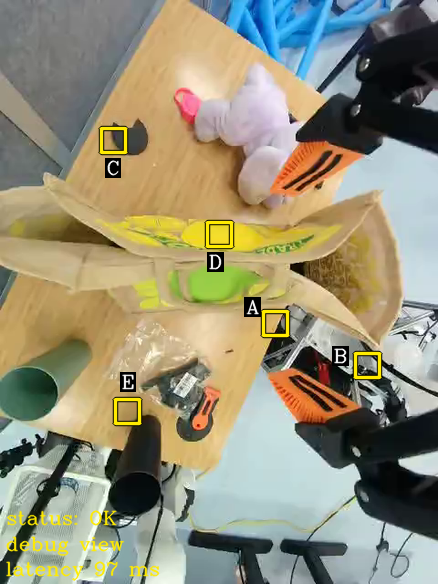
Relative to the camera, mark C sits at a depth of 472 mm.
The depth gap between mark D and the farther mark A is 153 mm.
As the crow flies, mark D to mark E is 465 mm.
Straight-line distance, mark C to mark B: 886 mm.
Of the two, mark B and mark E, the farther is mark B.
